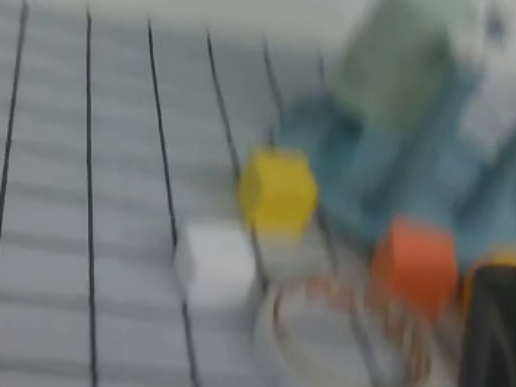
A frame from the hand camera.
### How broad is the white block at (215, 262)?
Approximately 0.04 m.

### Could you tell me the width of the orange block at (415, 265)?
Just about 0.05 m.

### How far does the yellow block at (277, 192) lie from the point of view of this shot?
About 0.51 m from the camera.

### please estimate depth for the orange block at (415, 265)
Around 0.50 m.

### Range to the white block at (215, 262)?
Depth: 0.46 m.

